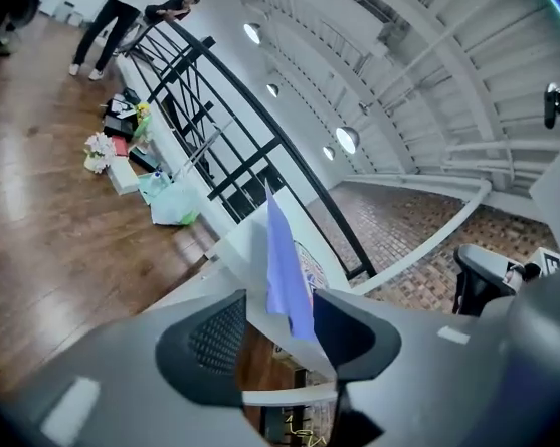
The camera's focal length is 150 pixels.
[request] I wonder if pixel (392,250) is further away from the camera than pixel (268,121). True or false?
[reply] true
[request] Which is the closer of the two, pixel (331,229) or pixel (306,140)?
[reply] pixel (331,229)
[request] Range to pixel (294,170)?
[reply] approx. 5.90 meters
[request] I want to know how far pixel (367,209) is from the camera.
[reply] approx. 2.67 meters
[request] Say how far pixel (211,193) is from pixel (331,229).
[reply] approx. 2.42 meters
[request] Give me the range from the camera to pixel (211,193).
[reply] approx. 1.26 meters
